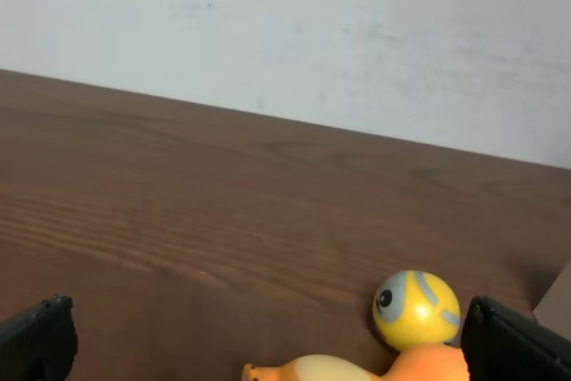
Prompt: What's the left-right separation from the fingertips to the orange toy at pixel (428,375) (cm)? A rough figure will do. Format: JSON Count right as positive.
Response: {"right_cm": 9}

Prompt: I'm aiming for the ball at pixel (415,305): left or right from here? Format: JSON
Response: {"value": "right"}

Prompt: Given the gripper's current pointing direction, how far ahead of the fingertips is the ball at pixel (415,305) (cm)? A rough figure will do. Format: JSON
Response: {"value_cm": 13}

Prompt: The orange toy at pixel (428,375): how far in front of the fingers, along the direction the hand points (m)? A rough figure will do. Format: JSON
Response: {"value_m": 0.07}

